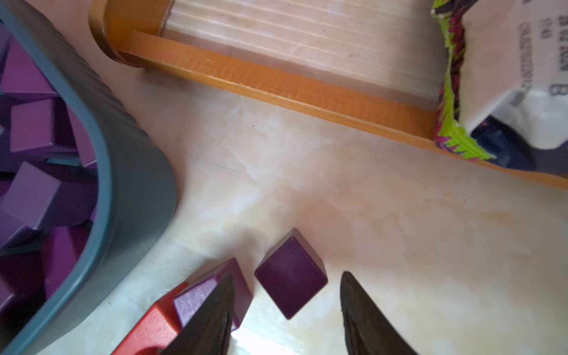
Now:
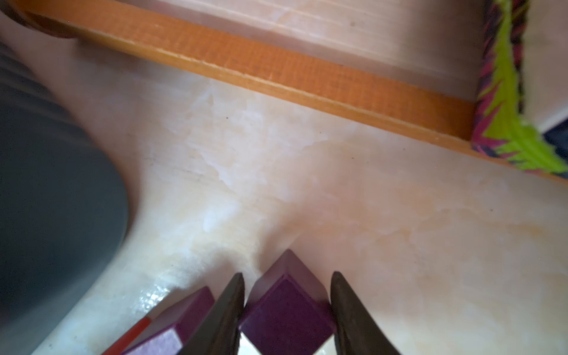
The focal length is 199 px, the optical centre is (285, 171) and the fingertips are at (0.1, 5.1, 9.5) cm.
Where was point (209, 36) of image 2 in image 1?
[245, 66]
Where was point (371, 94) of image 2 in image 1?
[362, 108]
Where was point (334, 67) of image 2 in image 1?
[336, 88]
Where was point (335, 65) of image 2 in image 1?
[337, 87]
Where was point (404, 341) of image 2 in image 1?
[394, 306]
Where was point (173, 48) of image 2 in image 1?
[220, 75]
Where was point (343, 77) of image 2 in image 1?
[342, 96]
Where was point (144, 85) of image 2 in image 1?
[190, 101]
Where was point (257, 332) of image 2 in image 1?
[267, 279]
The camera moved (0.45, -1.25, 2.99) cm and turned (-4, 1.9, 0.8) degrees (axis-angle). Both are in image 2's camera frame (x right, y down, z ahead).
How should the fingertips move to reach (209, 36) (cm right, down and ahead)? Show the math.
Same point in image 1: (245, 66)
Lens distortion: small
Without the rotation = (245, 66) rotated by (4, -1.9, -0.8) degrees = (235, 47)
Parallax in x = 235 - 209 = 26 px
Pixels from centre = 235 - 285 = -50 px
Depth = (focal length * move right - pixels from centre * move ahead) / parallax = (199 * 0.45 - (-50) * 2.99) / 26 = (89.55 - (-149.5)) / 26 = 239.05 / 26 = 9.2 cm
Right of the camera ≈ -3.5 cm
Down from the camera ≈ -5.9 cm
Offset = (right, down, depth) - fingertips = (-3.5, -5.9, 9.2) - (0.1, 5.1, 9.5) = (-3.6, -11.0, -0.3) cm
Would the fingertips close on that exact spot? no
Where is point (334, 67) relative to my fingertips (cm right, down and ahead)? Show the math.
Same point in image 1: (336, 88)
Lens distortion: small
Without the rotation = (336, 88) rotated by (4, -1.9, -0.8) degrees = (329, 71)
Parallax in x = 329 - 334 = -5 px, too small to triangulate
Depth by eye ≈ 8.9 cm
Right of the camera ≈ 2.2 cm
Down from the camera ≈ -4.3 cm
Offset = (right, down, depth) - fingertips = (2.2, -4.3, 8.9) - (0.1, 5.1, 9.5) = (2.1, -9.4, -0.6) cm
Would the fingertips close on that exact spot? no
